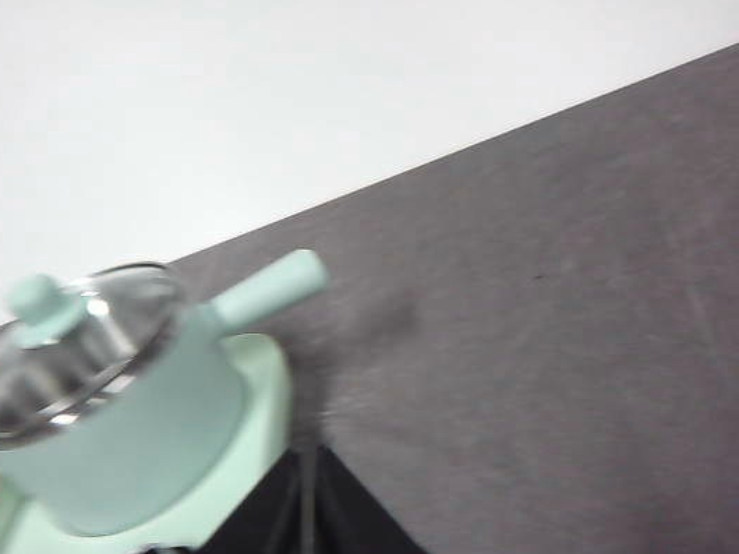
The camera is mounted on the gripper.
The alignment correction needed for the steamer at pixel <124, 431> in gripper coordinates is 97 mm to the left and 107 mm down.
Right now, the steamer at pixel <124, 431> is 238 mm from the gripper tips.
